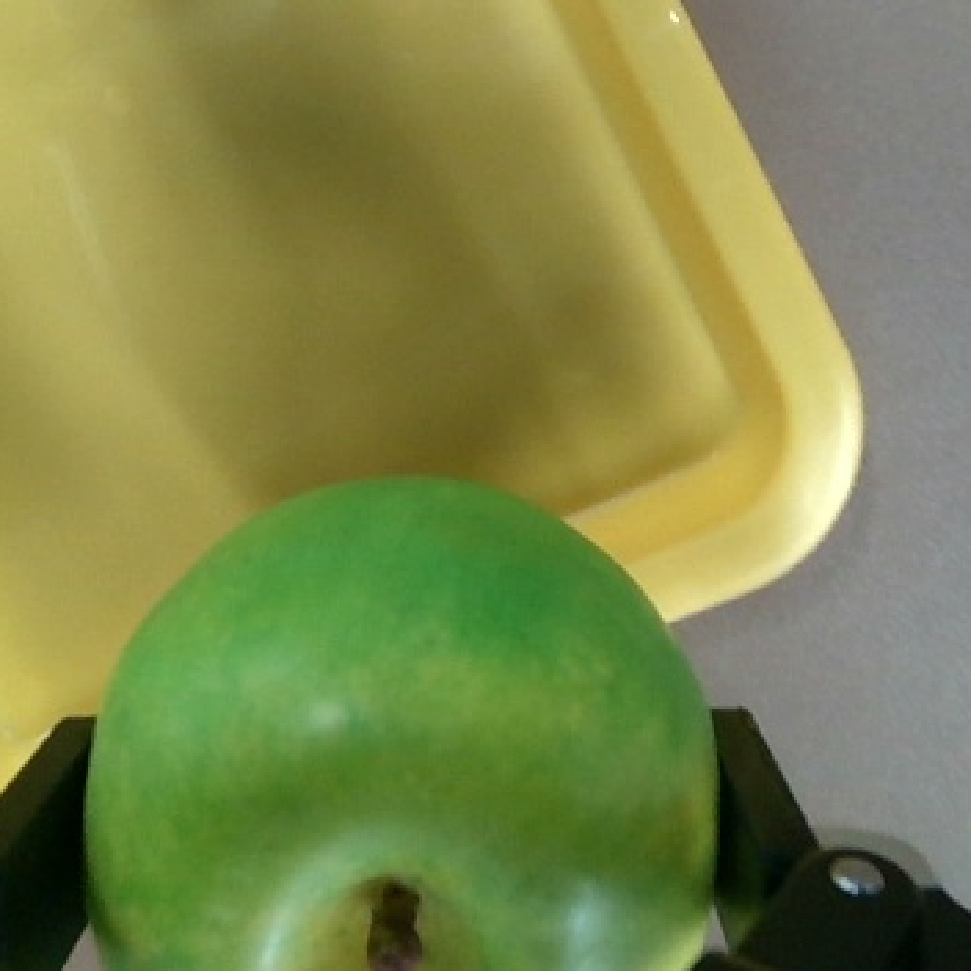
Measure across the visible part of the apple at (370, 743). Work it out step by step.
Real size ~ 7.2 cm
Edges: (95, 743), (710, 743)
Apparent size = 710 - 95 = 615 px
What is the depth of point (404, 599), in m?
0.117
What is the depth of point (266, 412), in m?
0.265
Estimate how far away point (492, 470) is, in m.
0.251
